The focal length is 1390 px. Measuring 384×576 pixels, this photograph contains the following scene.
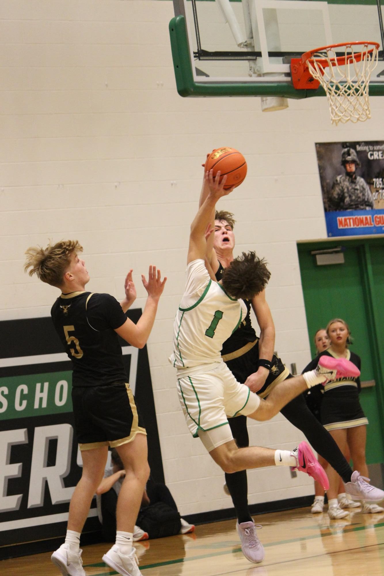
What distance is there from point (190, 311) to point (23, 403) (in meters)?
4.69

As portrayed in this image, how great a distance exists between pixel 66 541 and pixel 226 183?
244cm

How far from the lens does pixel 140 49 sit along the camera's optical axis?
1423 centimetres

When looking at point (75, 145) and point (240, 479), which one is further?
point (75, 145)

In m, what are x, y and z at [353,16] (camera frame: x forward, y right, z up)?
(11.48, 1.33, 2.25)

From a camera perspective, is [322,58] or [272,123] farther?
[272,123]

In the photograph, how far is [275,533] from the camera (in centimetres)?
1072

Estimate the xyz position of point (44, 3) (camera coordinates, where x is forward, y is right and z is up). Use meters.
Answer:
(13.60, -1.45, 2.79)

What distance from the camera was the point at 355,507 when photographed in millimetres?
12523

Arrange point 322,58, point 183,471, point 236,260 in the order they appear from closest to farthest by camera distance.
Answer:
point 236,260 → point 322,58 → point 183,471

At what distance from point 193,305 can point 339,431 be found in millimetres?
4857

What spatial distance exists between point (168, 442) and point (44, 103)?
352 centimetres

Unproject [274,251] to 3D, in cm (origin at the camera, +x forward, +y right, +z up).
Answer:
(1470, 88, 39)

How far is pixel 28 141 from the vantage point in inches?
528

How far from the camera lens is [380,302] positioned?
621 inches

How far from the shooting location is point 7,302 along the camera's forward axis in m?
13.0

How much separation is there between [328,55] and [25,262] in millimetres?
3851

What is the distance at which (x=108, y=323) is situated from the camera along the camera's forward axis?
823 cm

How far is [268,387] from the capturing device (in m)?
9.48

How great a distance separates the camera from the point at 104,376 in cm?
824

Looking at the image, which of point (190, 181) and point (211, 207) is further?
point (190, 181)

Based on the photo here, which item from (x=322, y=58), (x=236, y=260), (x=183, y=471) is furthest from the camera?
(x=183, y=471)

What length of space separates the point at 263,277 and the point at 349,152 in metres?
7.58
